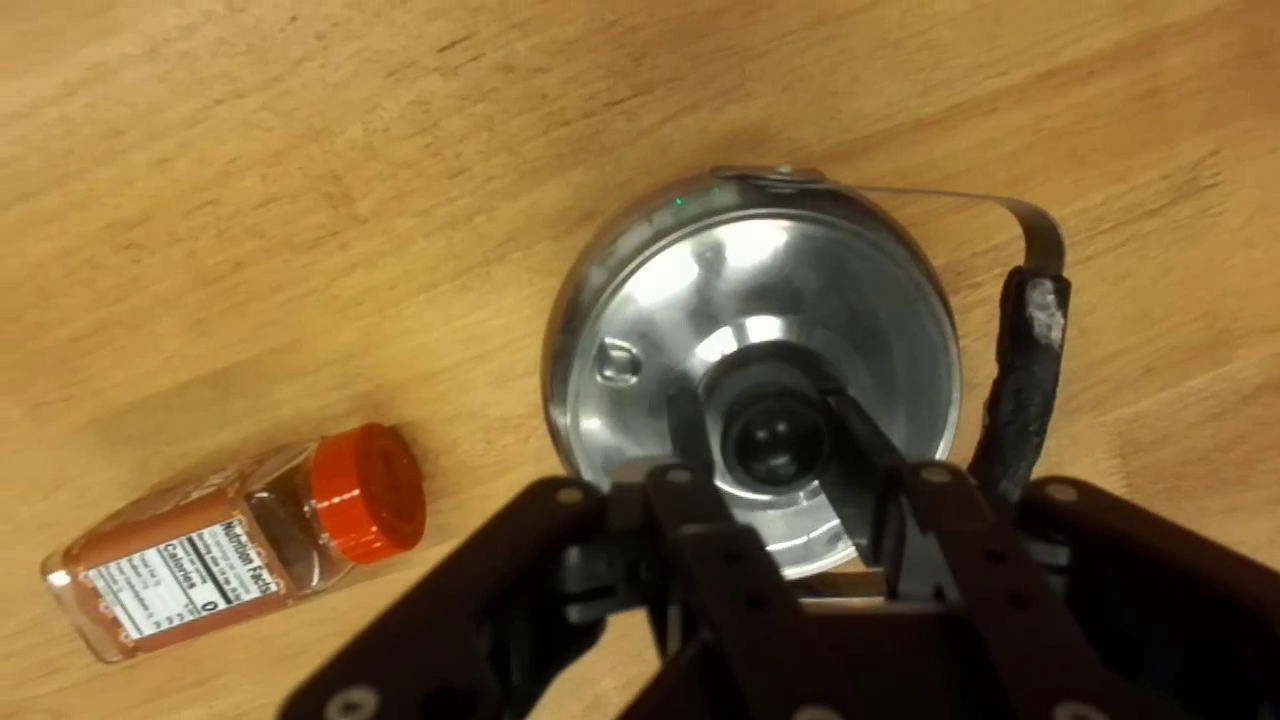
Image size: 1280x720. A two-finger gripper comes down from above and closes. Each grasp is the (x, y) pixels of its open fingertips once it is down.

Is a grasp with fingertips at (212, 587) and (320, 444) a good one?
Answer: No

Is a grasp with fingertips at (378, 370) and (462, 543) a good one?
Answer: No

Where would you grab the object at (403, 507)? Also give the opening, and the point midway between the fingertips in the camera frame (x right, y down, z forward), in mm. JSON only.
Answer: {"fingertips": [[207, 418], [311, 612]], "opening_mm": 78, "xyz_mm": [-130, 53, 251]}

